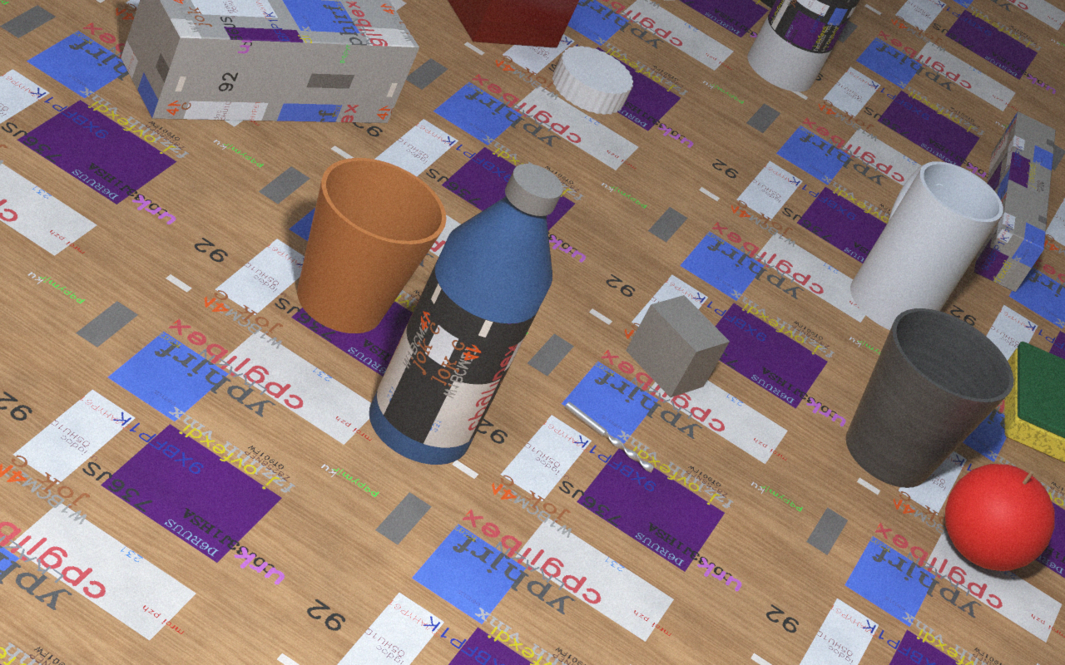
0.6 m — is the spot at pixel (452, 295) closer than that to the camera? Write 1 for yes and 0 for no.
0
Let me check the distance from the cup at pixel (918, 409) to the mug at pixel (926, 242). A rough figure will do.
0.2 m
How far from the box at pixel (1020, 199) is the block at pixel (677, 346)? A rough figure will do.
0.4 m
